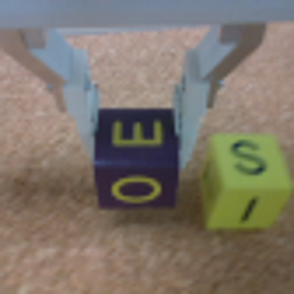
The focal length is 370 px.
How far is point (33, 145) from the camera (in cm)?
21.9
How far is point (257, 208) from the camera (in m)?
0.177
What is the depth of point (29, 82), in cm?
25.8
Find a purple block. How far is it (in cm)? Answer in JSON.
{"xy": [138, 152], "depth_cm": 16.2}
